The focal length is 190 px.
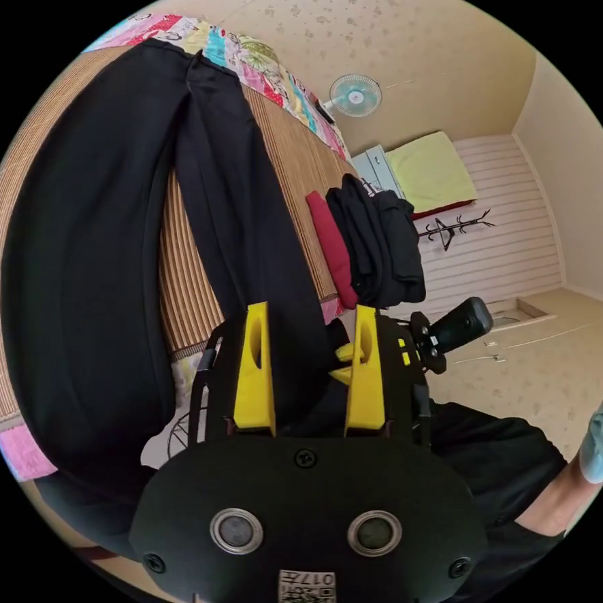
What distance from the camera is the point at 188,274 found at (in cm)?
25.5

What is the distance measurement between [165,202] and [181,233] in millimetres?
60

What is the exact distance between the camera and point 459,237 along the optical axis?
6.992ft

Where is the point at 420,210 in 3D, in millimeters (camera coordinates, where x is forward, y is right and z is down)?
(2093, 1548, -1225)

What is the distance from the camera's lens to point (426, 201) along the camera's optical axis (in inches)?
79.61

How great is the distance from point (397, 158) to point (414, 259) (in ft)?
8.433

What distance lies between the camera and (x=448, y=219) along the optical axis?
6.937 ft

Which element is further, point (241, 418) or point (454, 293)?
point (454, 293)

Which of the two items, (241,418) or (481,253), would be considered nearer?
(241,418)

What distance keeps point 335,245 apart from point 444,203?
242.4 centimetres

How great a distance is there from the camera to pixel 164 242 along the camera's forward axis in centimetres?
23.2

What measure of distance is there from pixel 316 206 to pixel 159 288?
55.7 cm

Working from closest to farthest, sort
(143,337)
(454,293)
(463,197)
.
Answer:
(143,337), (463,197), (454,293)

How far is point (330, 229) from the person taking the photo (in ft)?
2.004

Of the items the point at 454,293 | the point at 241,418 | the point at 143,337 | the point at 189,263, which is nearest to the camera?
the point at 241,418

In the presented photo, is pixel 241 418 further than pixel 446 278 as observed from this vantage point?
No

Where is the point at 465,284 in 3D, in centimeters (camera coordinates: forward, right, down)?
(221.8, 243.6, -28.7)

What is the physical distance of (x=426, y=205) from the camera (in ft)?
6.685

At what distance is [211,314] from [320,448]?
26.4 cm

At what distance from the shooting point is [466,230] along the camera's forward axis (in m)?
2.045

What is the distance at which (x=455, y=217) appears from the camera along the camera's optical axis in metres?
2.051

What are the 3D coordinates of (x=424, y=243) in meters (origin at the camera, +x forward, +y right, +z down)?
(2.440, 1.812, -0.878)

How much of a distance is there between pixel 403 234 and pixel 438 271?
2.548 meters
